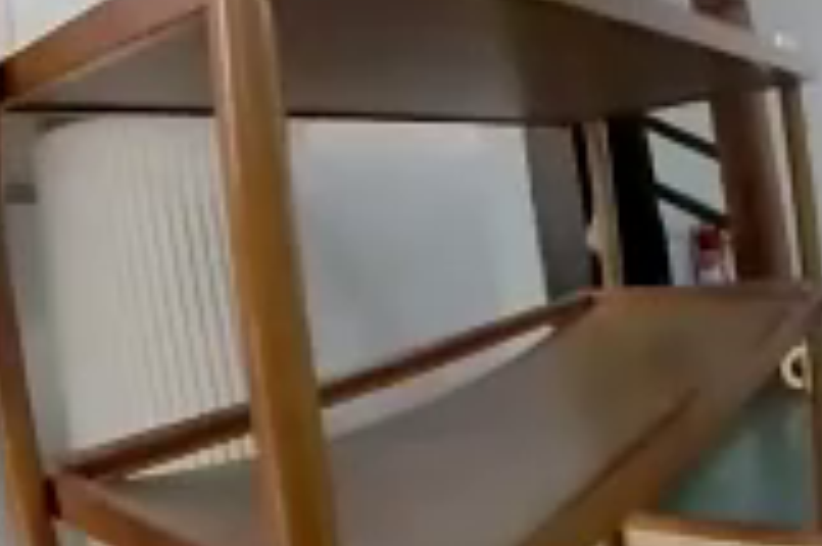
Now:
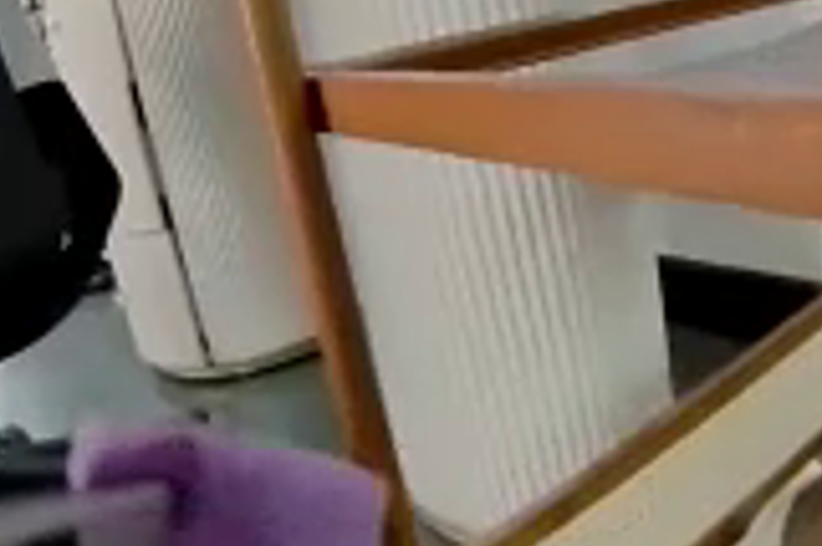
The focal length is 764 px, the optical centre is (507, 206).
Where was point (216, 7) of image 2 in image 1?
out of view
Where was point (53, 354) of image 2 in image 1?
out of view
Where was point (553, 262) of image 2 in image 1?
out of view
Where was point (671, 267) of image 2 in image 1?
out of view
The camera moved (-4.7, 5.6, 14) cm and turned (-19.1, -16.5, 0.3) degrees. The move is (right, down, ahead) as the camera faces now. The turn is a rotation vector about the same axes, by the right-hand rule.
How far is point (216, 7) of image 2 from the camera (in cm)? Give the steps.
Same point in image 1: out of view, so can't triangulate
Depth ≈ 96.6 cm
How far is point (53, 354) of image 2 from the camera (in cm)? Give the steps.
Same point in image 1: out of view, so can't triangulate
Depth ≈ 128.2 cm
